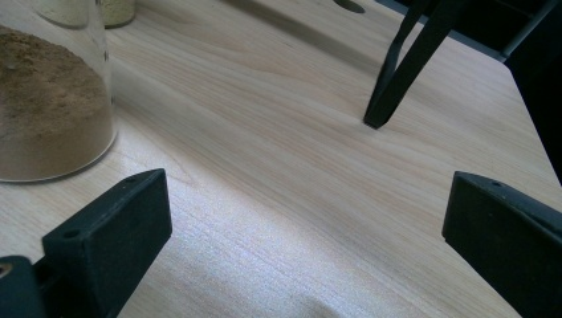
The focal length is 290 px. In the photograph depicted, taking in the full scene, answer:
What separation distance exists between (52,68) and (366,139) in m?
0.170

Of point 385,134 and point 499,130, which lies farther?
point 499,130

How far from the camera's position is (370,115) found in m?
0.203

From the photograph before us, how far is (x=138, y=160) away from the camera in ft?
0.445

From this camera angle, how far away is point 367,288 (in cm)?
12.7

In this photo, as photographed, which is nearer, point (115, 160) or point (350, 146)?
point (115, 160)

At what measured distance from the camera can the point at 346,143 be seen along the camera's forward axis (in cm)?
18.8

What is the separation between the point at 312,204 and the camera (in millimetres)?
147

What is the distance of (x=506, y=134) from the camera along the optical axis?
26.7cm

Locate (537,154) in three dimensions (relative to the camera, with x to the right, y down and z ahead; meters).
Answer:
(0.232, -0.005, 0.257)

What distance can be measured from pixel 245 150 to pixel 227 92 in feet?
0.168

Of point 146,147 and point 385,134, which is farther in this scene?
point 385,134

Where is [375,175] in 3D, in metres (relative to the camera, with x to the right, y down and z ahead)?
(0.059, 0.010, 0.176)

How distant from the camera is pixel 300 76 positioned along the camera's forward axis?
228mm

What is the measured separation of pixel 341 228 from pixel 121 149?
114 millimetres

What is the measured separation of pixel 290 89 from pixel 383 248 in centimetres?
12.6

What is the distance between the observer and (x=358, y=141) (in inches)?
7.61
